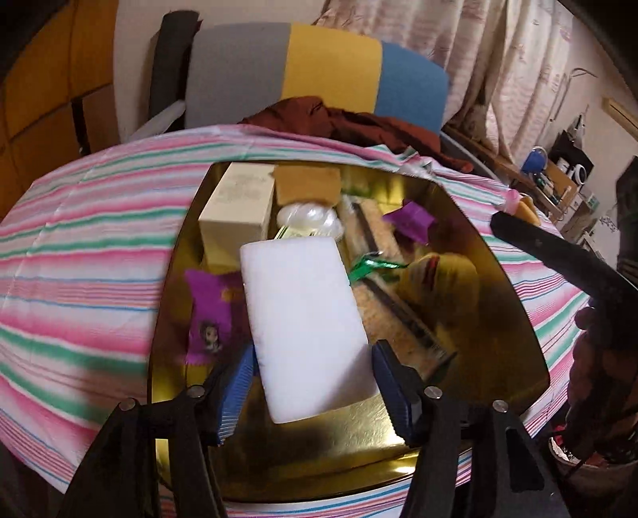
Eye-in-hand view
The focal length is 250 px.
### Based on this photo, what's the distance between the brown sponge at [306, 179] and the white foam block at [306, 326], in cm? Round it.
around 14 cm

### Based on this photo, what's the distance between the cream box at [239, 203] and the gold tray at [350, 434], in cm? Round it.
around 18 cm

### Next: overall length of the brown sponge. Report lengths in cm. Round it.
around 6 cm

